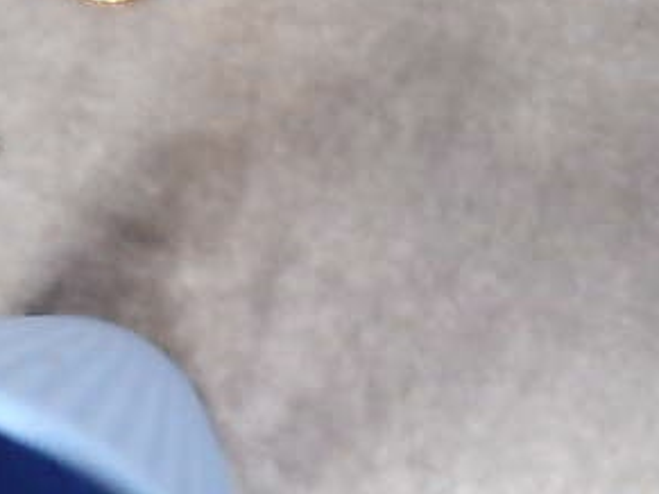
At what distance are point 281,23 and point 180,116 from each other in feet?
0.079

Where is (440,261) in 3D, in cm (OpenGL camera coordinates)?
(2.0, -0.3, -18.4)

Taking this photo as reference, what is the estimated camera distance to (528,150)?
0.182m

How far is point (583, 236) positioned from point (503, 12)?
4.1 cm

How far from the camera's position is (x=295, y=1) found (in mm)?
182

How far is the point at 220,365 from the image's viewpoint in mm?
187

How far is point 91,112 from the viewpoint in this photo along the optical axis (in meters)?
0.185

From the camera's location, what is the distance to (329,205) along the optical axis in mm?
184

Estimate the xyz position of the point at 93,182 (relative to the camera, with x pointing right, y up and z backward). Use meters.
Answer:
(-0.043, 0.012, -0.186)

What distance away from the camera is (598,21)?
0.591 ft

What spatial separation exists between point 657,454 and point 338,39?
93mm

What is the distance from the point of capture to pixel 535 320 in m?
0.184

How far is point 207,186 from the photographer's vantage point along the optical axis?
0.185 metres

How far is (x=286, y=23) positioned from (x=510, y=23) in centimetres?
3.8

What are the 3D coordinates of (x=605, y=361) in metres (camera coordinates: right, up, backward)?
(0.049, -0.020, -0.184)

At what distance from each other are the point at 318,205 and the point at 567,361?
0.172ft

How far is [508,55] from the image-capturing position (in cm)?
18.1
